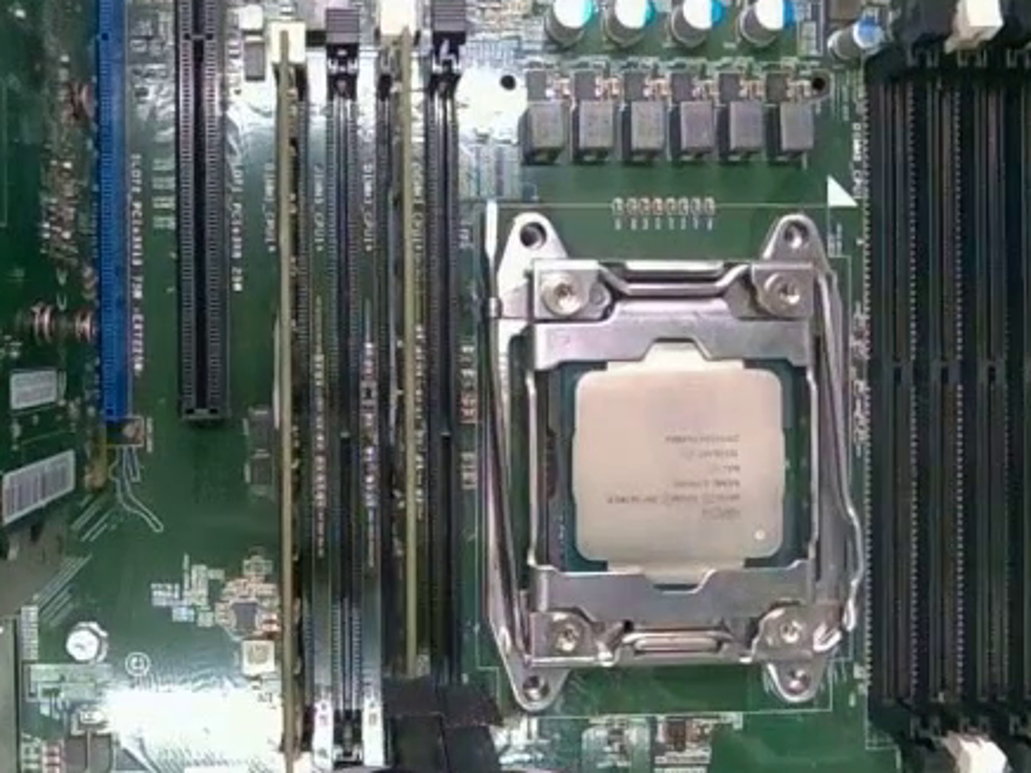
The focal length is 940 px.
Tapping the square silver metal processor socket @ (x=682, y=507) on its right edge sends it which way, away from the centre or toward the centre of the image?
Toward the centre

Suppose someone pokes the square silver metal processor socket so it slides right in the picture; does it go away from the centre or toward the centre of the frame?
Away from the centre

